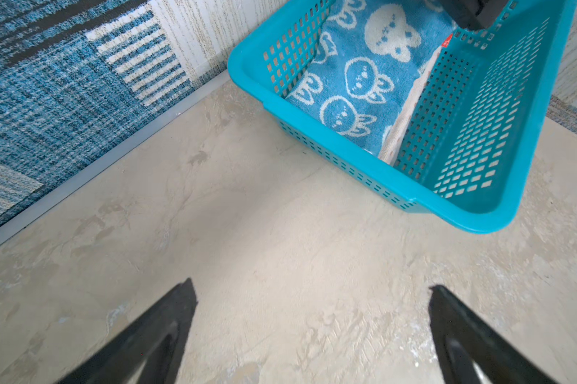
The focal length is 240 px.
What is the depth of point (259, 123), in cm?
32.4
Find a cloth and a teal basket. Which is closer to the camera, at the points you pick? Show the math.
Cloth: pixel (385, 28), depth ≈ 28.3 cm
Teal basket: pixel (457, 174), depth ≈ 24.5 cm
Compare the depths: 24.5 < 28.3
Closer to the camera: teal basket
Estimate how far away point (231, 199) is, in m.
0.28
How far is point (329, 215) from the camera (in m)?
0.27
